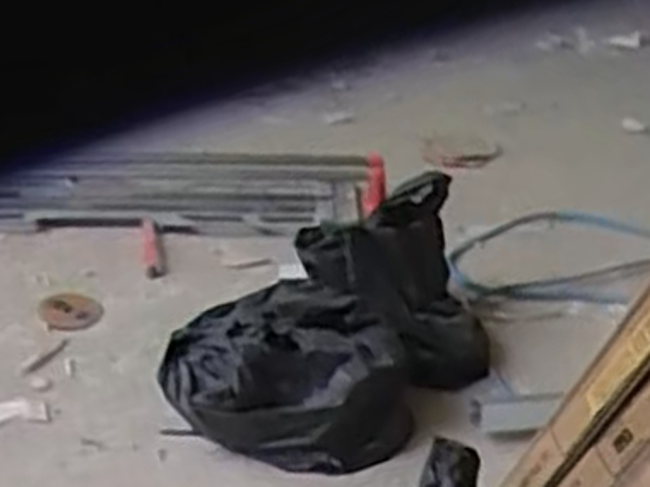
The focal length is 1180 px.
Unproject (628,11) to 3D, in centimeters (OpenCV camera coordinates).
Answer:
(61.1, -46.8, 236.6)

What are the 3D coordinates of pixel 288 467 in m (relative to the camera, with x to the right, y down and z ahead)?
(-0.036, 0.223, 1.170)

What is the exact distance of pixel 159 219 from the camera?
5.328ft

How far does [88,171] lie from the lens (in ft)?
5.070

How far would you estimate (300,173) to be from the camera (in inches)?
64.97

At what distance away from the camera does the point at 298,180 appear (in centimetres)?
164.9

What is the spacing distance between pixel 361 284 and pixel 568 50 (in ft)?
3.995

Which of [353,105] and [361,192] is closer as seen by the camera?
[361,192]

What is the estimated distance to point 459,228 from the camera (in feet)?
5.474

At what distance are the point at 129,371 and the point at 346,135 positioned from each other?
79.1 cm

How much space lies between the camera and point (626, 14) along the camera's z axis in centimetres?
235.8

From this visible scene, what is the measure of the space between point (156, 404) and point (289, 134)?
645 mm

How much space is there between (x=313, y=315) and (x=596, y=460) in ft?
1.091

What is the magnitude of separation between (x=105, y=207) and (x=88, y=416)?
450 mm

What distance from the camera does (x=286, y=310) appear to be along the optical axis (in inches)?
46.45

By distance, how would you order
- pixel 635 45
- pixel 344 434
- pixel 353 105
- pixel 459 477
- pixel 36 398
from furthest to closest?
pixel 635 45 > pixel 353 105 > pixel 36 398 > pixel 344 434 > pixel 459 477

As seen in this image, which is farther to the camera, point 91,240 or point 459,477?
point 91,240

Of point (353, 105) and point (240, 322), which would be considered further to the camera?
point (353, 105)

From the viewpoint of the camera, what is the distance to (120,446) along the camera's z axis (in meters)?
1.191

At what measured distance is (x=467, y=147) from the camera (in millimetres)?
1870

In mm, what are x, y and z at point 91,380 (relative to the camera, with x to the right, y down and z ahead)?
(-256, 150, 1297)

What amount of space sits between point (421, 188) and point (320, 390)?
1.001 feet

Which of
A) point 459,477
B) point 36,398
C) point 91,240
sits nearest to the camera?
point 459,477
